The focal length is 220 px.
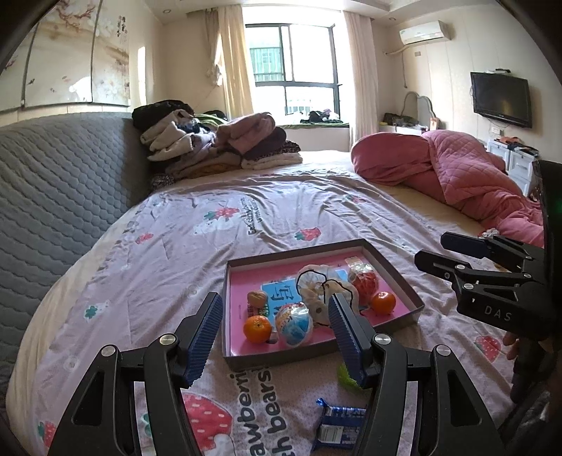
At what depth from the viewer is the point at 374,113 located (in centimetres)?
249.0

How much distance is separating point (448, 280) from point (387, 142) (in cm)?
90.7

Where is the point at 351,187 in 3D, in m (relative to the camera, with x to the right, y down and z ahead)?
(0.291, -0.211, 0.805)

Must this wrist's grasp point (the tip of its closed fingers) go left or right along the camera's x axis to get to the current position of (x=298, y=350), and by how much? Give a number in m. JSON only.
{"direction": "right", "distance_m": 0.026}

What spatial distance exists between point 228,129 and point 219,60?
5.818ft

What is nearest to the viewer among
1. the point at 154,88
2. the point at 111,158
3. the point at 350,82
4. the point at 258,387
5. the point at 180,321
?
the point at 258,387

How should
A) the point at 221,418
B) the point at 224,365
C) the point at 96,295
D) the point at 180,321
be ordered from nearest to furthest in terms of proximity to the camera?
the point at 221,418 → the point at 224,365 → the point at 180,321 → the point at 96,295

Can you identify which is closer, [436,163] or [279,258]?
[279,258]

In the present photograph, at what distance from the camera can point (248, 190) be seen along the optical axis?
843 millimetres

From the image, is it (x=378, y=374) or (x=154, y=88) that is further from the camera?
(x=154, y=88)

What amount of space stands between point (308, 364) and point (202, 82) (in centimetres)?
298.5

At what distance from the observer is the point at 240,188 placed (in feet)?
2.859

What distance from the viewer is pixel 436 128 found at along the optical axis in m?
1.911

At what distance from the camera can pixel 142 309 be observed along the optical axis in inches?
13.44

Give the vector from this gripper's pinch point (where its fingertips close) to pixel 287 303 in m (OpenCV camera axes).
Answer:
(0.016, 0.071, 0.225)

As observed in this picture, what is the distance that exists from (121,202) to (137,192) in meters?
0.172

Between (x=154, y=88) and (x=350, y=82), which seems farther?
(x=350, y=82)

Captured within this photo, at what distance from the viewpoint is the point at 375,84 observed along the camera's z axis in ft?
7.462

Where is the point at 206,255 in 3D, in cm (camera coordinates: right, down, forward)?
(-16.7, 3.5, 49.0)

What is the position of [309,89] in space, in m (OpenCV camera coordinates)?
(0.536, -2.515, 2.943)

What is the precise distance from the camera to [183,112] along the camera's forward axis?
1.150m

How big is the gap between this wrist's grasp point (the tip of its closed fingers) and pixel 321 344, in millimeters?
162

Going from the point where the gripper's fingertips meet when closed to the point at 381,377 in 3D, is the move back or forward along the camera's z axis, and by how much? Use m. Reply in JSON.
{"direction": "back", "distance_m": 0.075}

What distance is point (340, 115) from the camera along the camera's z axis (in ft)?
10.344

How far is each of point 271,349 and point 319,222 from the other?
40.3 cm

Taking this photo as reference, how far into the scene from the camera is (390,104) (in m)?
2.528

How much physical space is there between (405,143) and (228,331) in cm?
98.2
